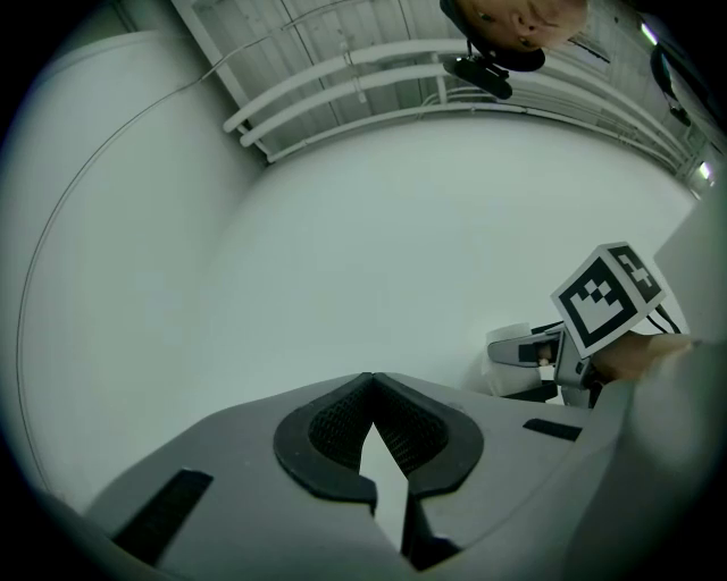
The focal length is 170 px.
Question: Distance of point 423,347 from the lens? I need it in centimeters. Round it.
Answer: About 31 centimeters from the camera.

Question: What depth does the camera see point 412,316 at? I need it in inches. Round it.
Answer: 14 inches.

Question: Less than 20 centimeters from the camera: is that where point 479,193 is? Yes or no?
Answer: No.

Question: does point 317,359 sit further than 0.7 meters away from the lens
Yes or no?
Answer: No.

